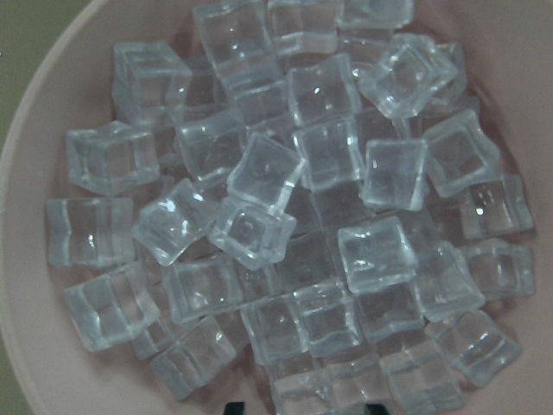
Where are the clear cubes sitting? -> The clear cubes are inside a round, pale pinkish container.
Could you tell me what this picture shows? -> It is a view from above of many see-through, ice-like cubes heaped in a pale round container, with two dark tips poking in at the bottom edge.
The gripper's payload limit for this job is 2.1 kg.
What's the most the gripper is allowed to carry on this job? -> The gripper may carry up to 2.1 kg.
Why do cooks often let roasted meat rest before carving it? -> Resting helps the meat hold on to its juices when it is cut.
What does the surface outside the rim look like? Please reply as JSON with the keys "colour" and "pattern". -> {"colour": "dull olive green", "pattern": "plain"}
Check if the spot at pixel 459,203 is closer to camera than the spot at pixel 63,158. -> no
